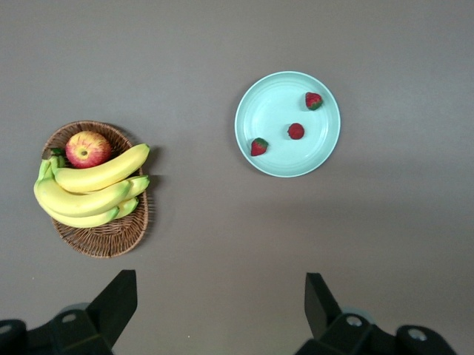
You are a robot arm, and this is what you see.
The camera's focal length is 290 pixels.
### Please state the horizontal and vertical adjustment that aligns the gripper's axis with the pale mint-green plate at (x=272, y=112).
Right: 75 mm; up: 161 mm.

### How far ahead, along the approach direction, is the pale mint-green plate at (x=272, y=112) from the gripper fingers?
Approx. 409 mm.

